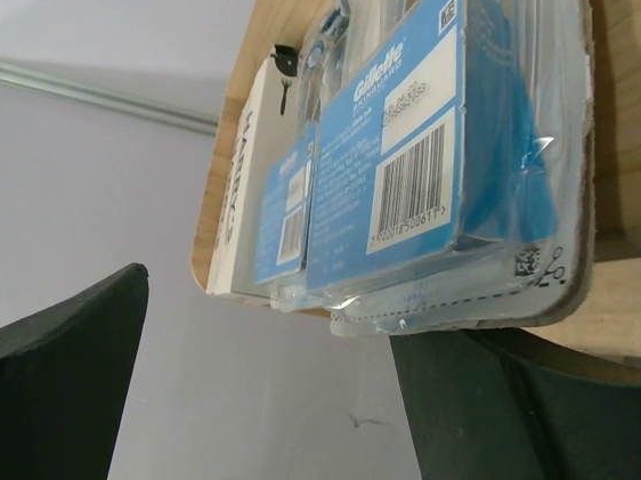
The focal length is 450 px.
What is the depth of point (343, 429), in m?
0.78
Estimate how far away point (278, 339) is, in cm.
78.0
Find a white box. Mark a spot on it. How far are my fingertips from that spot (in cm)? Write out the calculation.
Where the fingertips would meet: pixel (264, 270), depth ≈ 14.9 cm
White box: pixel (267, 125), depth ≈ 29.7 cm
Forward = object depth − fingertip depth = 29.7 − 14.9 = 14.8 cm
Right of the fingertips ≈ -0.2 cm
Down from the fingertips ≈ -7.6 cm
Total distance = √(forward² + right² + down²) = √(14.8² + (-0.2)² + (-7.6)²) = 16.6 cm
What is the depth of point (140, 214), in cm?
75.2
